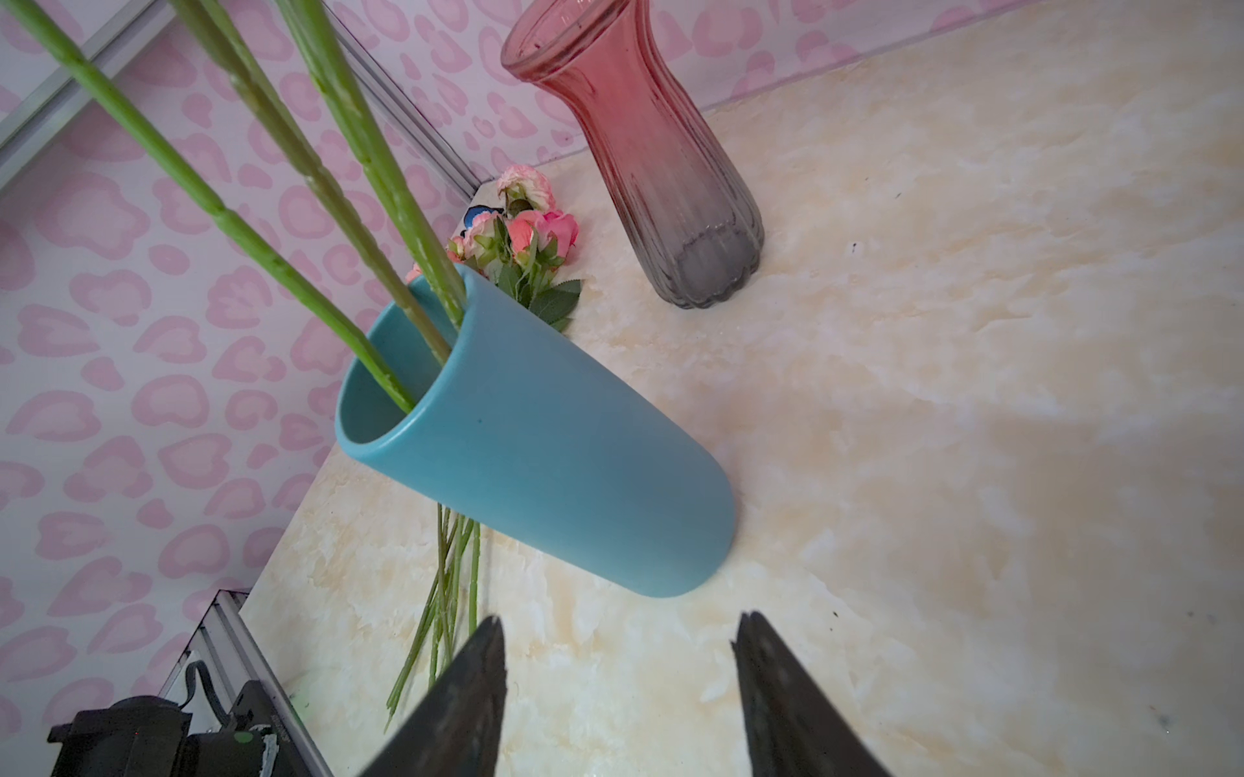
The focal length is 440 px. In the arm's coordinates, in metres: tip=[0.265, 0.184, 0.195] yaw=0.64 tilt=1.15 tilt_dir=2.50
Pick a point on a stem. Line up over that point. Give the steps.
Stem: pixel (451, 284)
Going straight down, the gripper lands at: (805, 674)
Offset right in the picture ≈ -0.035 m
Offset up in the picture ≈ 0.089 m
Picture right, in the arm's axes = (cos(yaw), sin(yaw)) = (cos(0.64), sin(0.64)) = (0.802, 0.597)
Picture up, in the arm's axes = (-sin(yaw), cos(yaw)) = (-0.597, 0.802)
Move = offset right × picture right + offset up × picture up = -0.035 × (0.802, 0.597) + 0.089 × (-0.597, 0.802) = (-0.081, 0.050) m
New position = tip + move = (0.265, 0.184) + (-0.081, 0.050) = (0.184, 0.234) m
Length of the move = √((-0.081)² + 0.050²) = 0.095 m
Already lined up (within 0.02 m)? 0.095 ≥ 0.02, so no
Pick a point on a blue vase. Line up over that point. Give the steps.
Blue vase: pixel (529, 441)
Going straight down, the gripper lands at: (805, 674)
Offset right in the picture ≈ -0.039 m
Offset up in the picture ≈ 0.059 m
Picture right, in the arm's axes = (cos(yaw), sin(yaw)) = (cos(0.64), sin(0.64)) = (0.802, 0.597)
Picture up, in the arm's axes = (-sin(yaw), cos(yaw)) = (-0.597, 0.802)
Move = offset right × picture right + offset up × picture up = -0.039 × (0.802, 0.597) + 0.059 × (-0.597, 0.802) = (-0.067, 0.024) m
New position = tip + move = (0.265, 0.184) + (-0.067, 0.024) = (0.198, 0.208) m
Length of the move = √((-0.067)² + 0.024²) = 0.071 m
Already lined up (within 0.02 m)? 0.071 ≥ 0.02, so no
